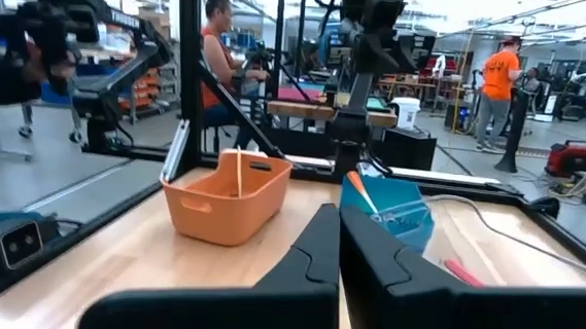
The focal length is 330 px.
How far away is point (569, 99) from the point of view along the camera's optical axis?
452.1cm

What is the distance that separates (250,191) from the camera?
2.082 feet

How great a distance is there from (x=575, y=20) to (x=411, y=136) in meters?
3.504

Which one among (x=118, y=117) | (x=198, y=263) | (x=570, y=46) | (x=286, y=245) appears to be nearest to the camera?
(x=198, y=263)

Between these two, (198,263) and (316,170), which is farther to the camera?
(316,170)

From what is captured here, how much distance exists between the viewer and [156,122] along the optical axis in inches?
187.81

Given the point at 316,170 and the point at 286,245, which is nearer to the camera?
the point at 286,245

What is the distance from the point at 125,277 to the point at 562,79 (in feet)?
19.237

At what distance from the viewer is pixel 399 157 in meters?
2.730

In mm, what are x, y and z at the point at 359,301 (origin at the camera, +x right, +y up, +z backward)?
(16, -33, -80)

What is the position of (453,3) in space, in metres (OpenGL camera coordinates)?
(2.150, 2.152, -4.424)

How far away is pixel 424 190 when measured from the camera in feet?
2.348

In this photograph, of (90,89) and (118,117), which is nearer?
(90,89)

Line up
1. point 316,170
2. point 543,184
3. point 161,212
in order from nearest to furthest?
1. point 161,212
2. point 316,170
3. point 543,184

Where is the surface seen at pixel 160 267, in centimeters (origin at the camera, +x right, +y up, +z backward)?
(-16.1, -12.6, -40.7)

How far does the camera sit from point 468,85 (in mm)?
4695

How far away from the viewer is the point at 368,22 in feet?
1.710

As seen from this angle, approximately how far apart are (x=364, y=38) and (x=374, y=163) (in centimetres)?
33.5

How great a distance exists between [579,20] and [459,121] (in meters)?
1.884

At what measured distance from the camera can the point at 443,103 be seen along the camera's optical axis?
4823 millimetres

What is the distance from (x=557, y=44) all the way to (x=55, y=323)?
232.80 inches

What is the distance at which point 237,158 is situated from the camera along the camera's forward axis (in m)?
0.614

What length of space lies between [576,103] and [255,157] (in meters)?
5.629
